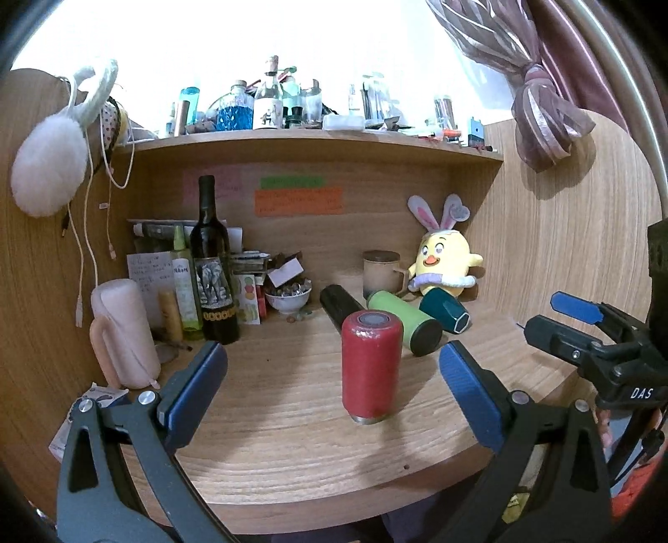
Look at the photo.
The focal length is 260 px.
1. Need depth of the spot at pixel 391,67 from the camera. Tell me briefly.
Roughly 21.7 inches from the viewpoint.
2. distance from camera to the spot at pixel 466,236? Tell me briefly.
Estimated at 24.3 inches.
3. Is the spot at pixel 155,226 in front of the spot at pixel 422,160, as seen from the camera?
Yes.
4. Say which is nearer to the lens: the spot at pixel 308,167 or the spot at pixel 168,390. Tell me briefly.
The spot at pixel 168,390, I think.
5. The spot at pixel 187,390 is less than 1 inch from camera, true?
No.
